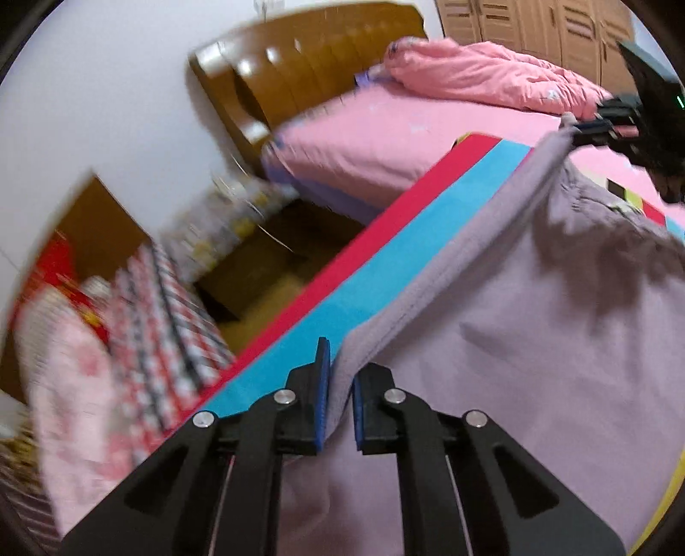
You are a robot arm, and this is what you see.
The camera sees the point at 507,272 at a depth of 152 mm.
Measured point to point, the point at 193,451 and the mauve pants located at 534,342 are 174 mm apart.
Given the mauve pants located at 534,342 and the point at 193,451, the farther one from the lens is the mauve pants located at 534,342.
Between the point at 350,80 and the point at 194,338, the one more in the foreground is the point at 194,338.
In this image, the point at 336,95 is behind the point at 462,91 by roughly 430 mm.
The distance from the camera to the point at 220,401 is 260 mm.
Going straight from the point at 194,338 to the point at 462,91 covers 1236 mm.
